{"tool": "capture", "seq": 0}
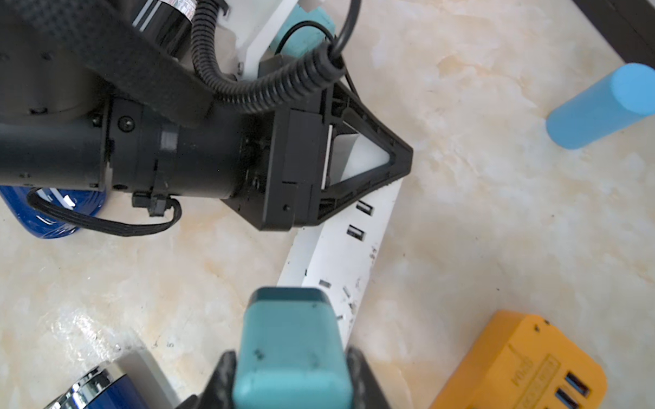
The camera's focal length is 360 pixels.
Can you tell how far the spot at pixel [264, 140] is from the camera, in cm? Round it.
14
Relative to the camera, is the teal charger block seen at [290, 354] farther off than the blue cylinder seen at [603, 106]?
Nope.
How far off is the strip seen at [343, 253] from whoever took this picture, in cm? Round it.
22
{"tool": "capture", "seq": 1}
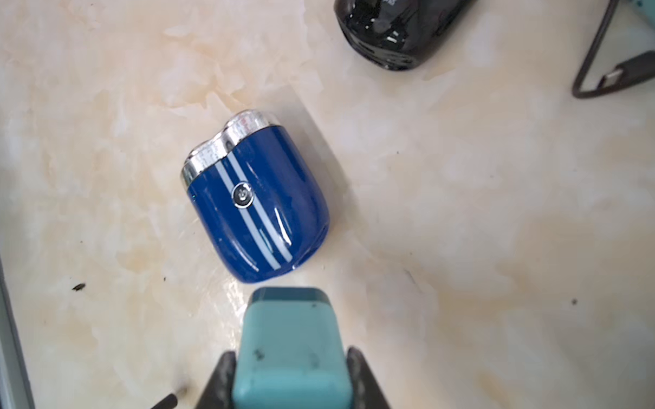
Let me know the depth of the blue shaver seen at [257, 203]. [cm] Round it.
16
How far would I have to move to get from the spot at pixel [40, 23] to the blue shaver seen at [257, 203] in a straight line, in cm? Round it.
24
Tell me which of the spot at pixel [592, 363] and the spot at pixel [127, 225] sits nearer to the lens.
spot at pixel [592, 363]
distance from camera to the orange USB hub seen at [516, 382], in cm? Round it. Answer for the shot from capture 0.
21
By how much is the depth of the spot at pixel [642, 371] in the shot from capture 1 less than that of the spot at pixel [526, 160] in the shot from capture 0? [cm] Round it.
12
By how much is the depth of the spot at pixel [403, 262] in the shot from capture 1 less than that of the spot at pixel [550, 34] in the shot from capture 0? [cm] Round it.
12
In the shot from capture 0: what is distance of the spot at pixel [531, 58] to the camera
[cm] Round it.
29
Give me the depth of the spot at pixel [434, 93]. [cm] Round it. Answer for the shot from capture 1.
18
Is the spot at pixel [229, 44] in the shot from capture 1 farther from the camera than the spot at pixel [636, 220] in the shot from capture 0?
Nope.
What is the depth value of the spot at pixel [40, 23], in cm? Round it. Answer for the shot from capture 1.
24
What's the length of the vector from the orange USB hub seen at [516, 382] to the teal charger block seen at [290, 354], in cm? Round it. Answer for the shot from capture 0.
17
